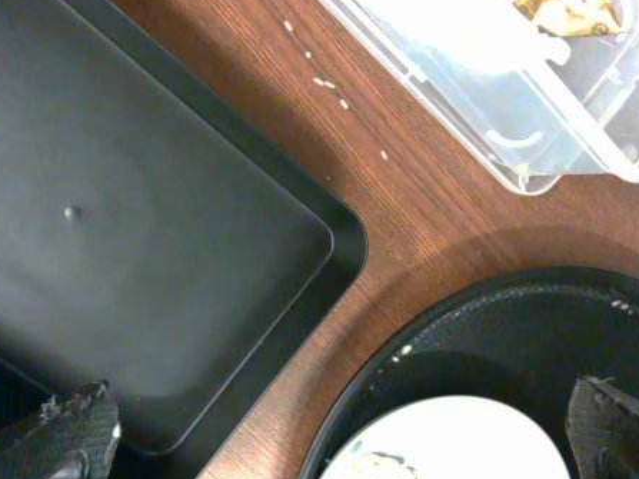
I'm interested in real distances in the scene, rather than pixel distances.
Query: Give an estimate of the distance between pixel column 482, row 259 and pixel column 429, row 155.
Result: 7.8 centimeters.
Query: From the camera, how far is pixel column 159, row 69?
Result: 25.1 centimeters.
Query: Pixel column 611, row 345 — depth?
Result: 31.9 centimeters.
Query: ok so pixel column 429, row 230 and pixel column 60, row 236, which one is further away from the camera in this shot
Result: Pixel column 429, row 230.
Query: Report the depth value at pixel column 103, row 263.
Result: 25.9 centimeters.
Query: Report the depth value at pixel column 482, row 259.
Result: 30.2 centimeters.
Query: What depth would a depth sensor at the camera report for pixel column 429, row 155?
Result: 29.3 centimeters.
